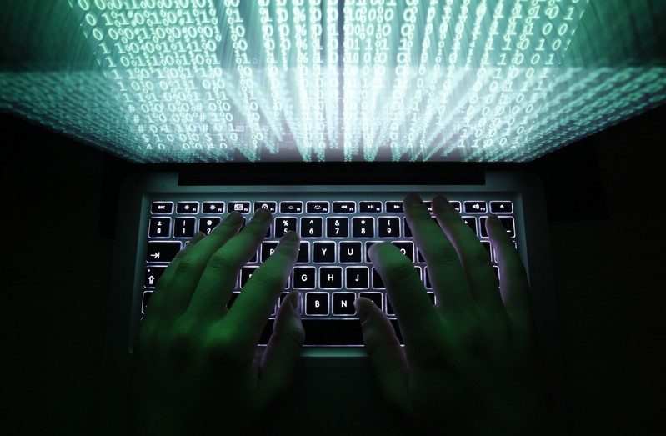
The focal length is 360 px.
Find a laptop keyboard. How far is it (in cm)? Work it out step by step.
Position in the image: (317, 253)
Edge pixels: (147, 246), (514, 239)
Span in the image = √((514 − 147)² + (246 − 239)²) = 367 px
Actual span ≈ 26.9 cm
Depth = focal length × actual span / span in the image = 360 × 26.9 / 367 = 26.4 cm
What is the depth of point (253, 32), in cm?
17.8
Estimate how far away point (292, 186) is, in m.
0.269
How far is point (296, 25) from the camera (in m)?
0.174
